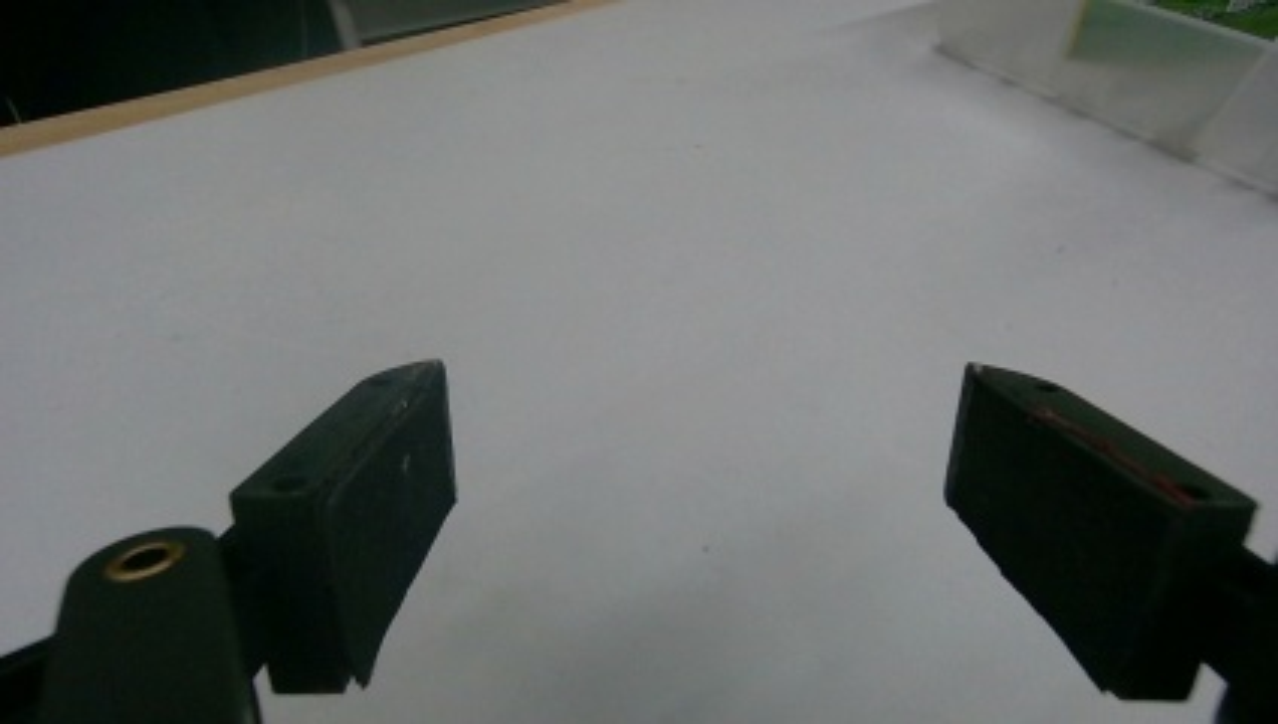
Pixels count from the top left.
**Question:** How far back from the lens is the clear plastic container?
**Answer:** 10.9 inches or so.

